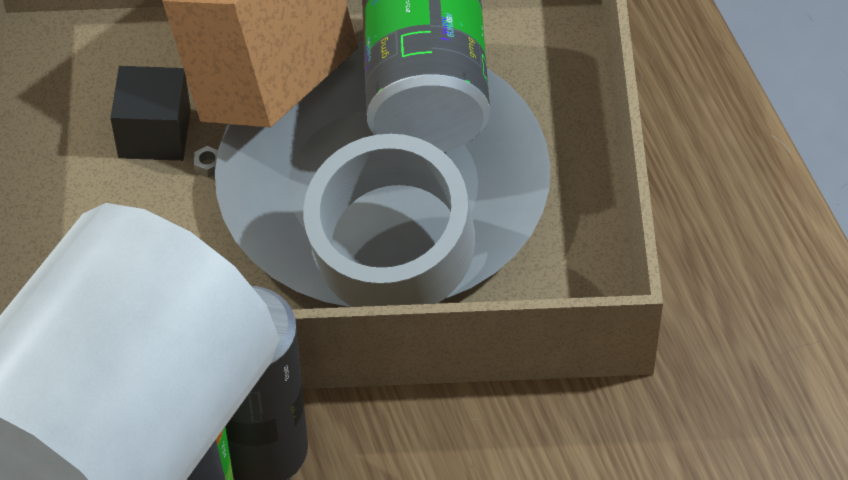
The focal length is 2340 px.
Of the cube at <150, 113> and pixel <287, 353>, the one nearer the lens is pixel <287, 353>.
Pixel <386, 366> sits 4 ft from the camera.
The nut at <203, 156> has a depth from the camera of 5 ft.
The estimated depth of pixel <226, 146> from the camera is 5 ft.
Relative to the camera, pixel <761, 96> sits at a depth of 5 ft.
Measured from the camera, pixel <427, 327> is 4 ft away.
